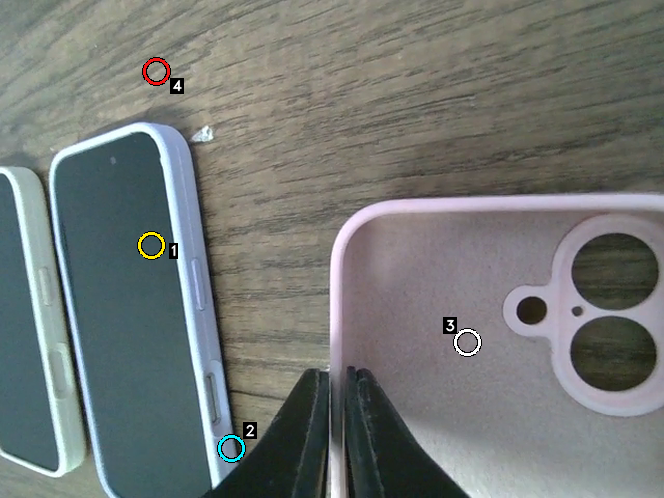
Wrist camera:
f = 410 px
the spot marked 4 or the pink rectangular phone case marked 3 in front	the pink rectangular phone case marked 3
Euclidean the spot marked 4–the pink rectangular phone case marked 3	5.5 inches
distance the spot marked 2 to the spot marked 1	3.0 inches
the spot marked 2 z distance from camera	5.6 inches
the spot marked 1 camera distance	5.5 inches
